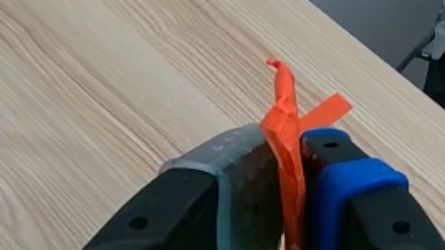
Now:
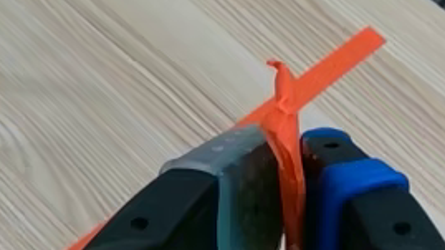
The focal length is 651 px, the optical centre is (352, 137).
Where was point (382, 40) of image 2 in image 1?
[349, 106]
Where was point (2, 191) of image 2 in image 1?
out of view
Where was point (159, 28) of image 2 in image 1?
[142, 90]
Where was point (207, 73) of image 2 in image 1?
[185, 134]
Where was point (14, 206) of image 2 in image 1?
out of view
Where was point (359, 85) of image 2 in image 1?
hidden
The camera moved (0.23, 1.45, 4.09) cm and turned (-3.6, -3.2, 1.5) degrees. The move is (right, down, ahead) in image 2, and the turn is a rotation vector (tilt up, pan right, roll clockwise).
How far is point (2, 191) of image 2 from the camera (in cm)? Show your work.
In image 1: out of view, so can't triangulate
Depth by eye ≈ 38.2 cm
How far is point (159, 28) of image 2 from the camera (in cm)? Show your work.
In image 1: (142, 90)
Lens distortion: small
With the camera's turn undone = (142, 90) rotated by (3.6, 3.2, -1.5) degrees = (179, 55)
Parallax in y = 55 - 28 = 27 px
Pixels from centre = 55 - 137 = -82 px
Depth = (focal length * move down - pixels from centre * move ahead) / parallax = (651 * 1.45 - (-82) * 4.09) / 27 = (943.95 - (-335.38)) / 27 = 1279.33 / 27 = 47.4 cm
